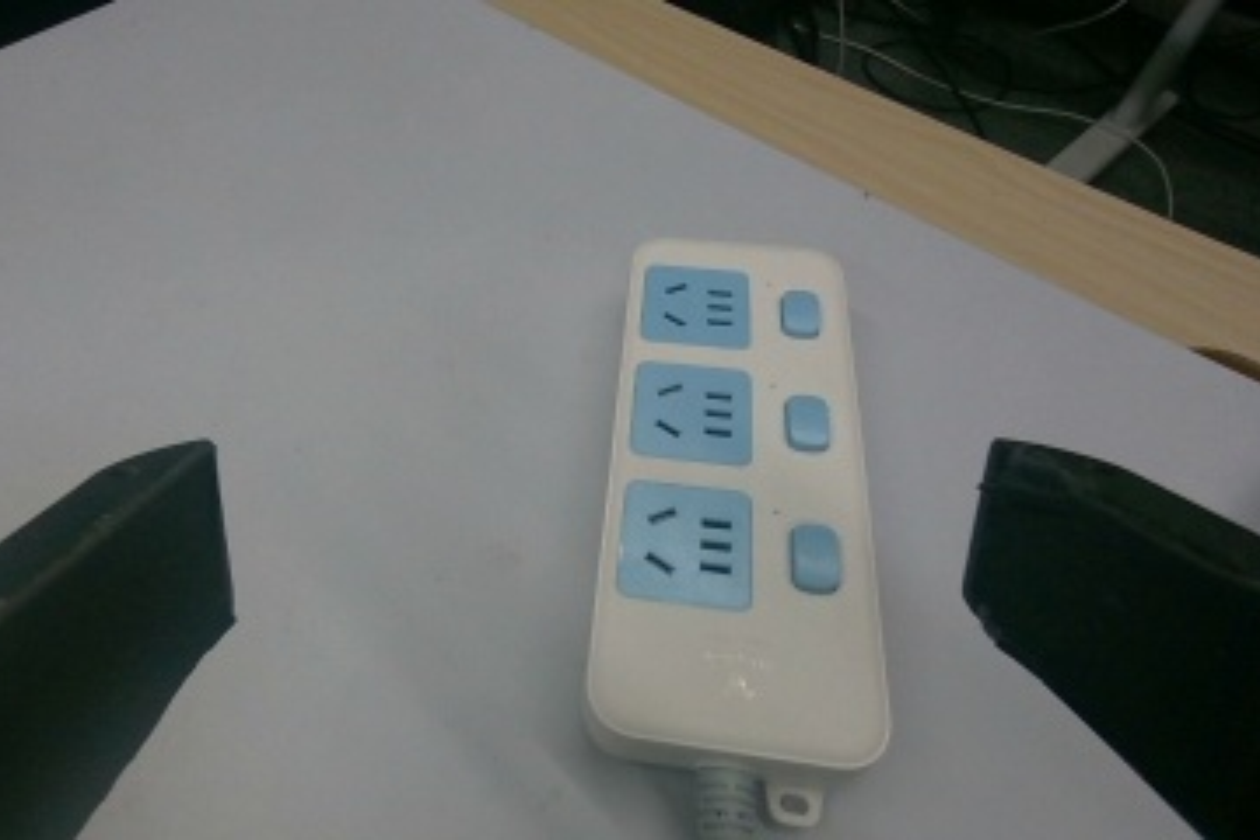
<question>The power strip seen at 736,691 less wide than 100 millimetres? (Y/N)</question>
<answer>Y</answer>
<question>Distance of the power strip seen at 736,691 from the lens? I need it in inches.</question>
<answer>About 7.0 inches</answer>
